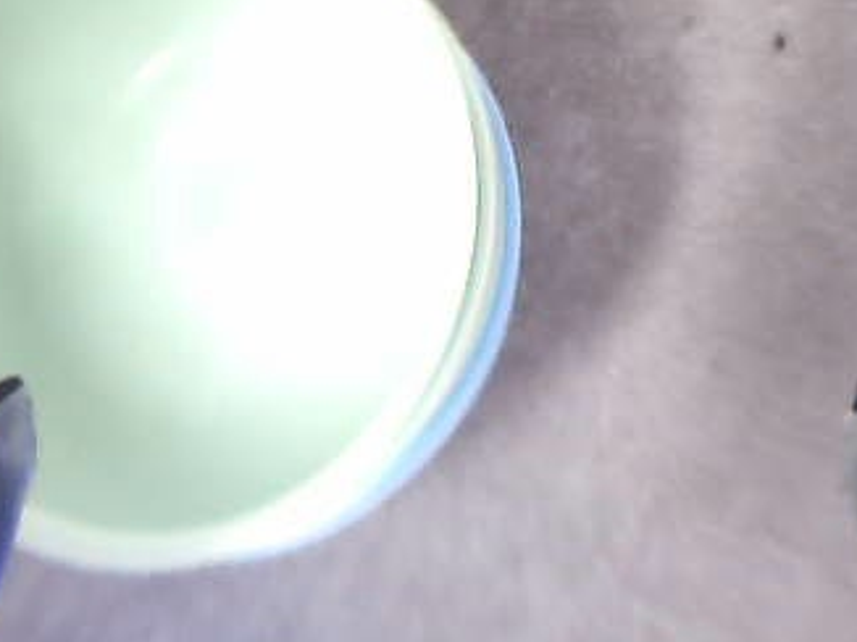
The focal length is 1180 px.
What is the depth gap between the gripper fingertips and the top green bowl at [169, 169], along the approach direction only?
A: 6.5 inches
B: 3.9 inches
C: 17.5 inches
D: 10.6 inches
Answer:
A
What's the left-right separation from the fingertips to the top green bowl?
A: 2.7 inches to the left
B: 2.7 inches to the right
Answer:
A
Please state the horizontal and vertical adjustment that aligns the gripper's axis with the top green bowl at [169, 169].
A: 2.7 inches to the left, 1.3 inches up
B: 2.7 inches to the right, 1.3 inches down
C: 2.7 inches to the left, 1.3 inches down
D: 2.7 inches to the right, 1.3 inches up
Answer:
C
